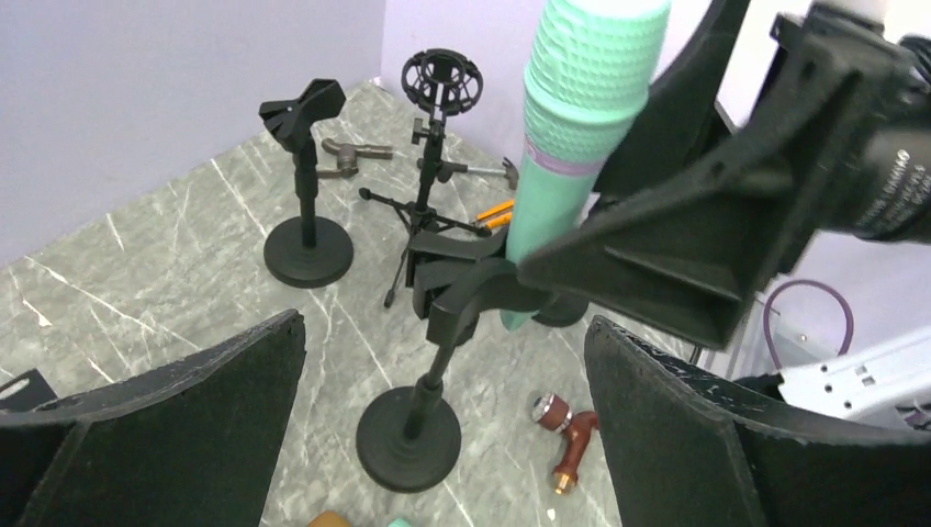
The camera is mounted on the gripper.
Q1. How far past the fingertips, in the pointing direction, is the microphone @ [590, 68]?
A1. 2.5 inches

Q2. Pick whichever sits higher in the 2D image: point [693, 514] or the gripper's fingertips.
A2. the gripper's fingertips

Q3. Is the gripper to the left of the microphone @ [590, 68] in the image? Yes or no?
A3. yes

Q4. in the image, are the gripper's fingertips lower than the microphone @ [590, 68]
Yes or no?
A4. yes

